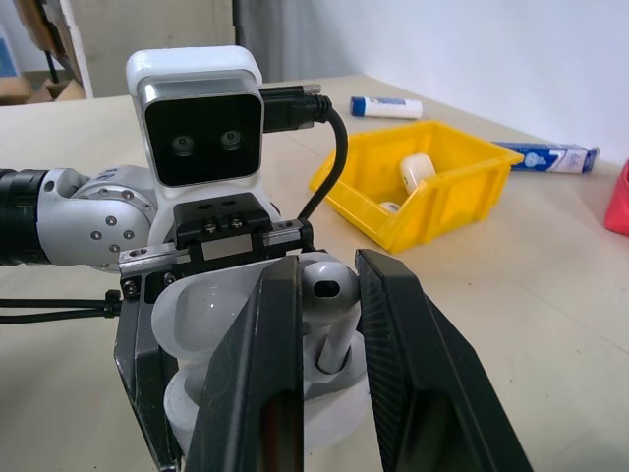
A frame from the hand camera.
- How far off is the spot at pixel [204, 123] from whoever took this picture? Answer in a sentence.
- Relative to the camera, the spot at pixel [204, 123] sits at a depth of 5.4 inches.
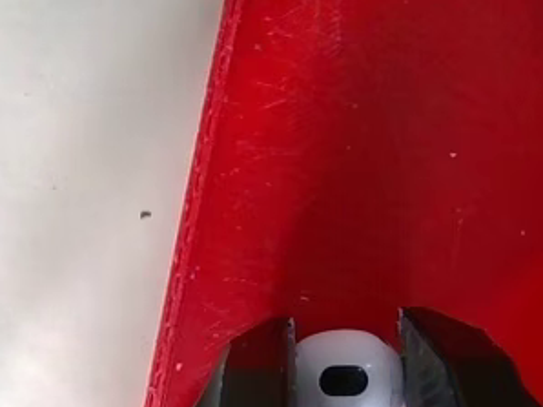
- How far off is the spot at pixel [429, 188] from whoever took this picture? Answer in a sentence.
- Relative to the camera, the spot at pixel [429, 188] sits at a depth of 4.1 inches.
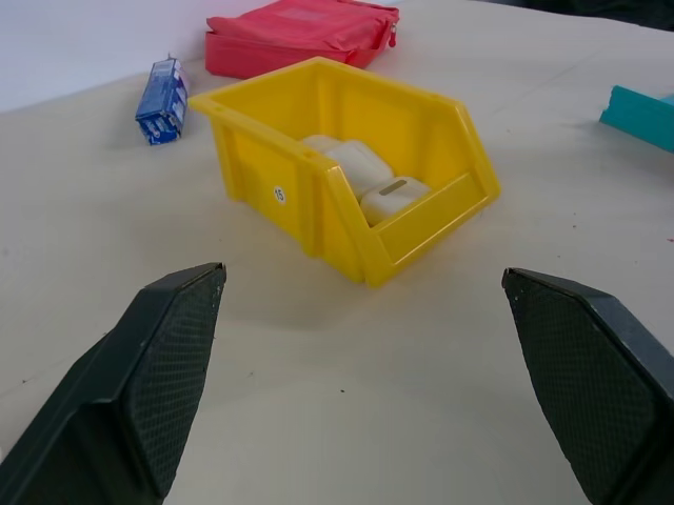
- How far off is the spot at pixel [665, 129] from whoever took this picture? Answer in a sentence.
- Relative to the camera, the spot at pixel [665, 129] sits at a depth of 14.0 inches.
